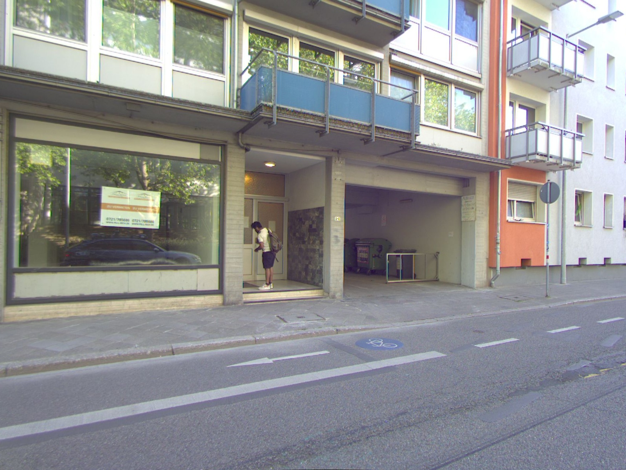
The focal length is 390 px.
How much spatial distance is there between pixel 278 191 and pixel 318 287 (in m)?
3.49

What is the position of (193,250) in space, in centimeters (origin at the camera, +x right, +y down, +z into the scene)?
(-326, 39, 1070)

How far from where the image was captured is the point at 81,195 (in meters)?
17.4

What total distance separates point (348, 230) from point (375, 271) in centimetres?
331

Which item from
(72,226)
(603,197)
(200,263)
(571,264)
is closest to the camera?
(200,263)

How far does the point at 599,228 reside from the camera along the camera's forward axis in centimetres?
1519

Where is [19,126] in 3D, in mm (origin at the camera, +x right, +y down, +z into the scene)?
(-4932, -1753, 6714)

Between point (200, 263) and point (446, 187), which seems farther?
point (446, 187)

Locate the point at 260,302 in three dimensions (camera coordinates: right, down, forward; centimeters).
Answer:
(-113, 141, 846)

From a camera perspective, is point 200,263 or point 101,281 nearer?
point 101,281

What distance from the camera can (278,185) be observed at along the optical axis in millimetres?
11724

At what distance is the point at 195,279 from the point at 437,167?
7.37m

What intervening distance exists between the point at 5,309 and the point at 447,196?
39.1 ft

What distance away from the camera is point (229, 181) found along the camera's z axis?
8.25 m

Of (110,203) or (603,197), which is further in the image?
(603,197)

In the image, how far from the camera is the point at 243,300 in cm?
843

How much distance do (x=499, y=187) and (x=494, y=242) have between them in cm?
177

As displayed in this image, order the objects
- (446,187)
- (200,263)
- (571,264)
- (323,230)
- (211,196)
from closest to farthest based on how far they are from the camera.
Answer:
(200,263)
(211,196)
(323,230)
(446,187)
(571,264)

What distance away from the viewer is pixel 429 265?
13724mm

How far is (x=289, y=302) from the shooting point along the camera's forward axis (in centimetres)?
856

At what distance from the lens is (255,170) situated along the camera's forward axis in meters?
11.2

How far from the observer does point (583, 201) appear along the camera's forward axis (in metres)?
15.0

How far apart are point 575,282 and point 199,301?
12.6m
